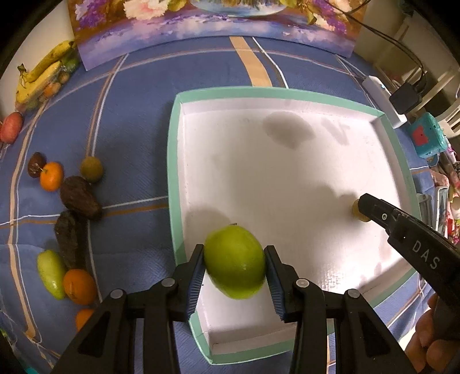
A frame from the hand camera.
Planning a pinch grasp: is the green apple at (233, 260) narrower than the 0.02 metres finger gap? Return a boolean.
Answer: false
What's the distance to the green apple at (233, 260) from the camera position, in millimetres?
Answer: 93
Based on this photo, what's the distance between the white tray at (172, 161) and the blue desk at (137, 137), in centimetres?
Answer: 6.9
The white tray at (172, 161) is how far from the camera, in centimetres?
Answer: 12.4
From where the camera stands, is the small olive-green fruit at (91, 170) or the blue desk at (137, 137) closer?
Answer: small olive-green fruit
